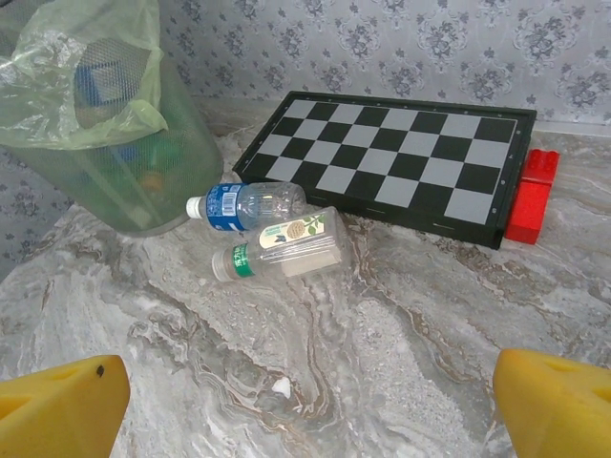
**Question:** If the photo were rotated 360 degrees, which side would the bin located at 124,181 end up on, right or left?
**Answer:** left

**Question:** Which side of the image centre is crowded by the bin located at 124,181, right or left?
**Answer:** left

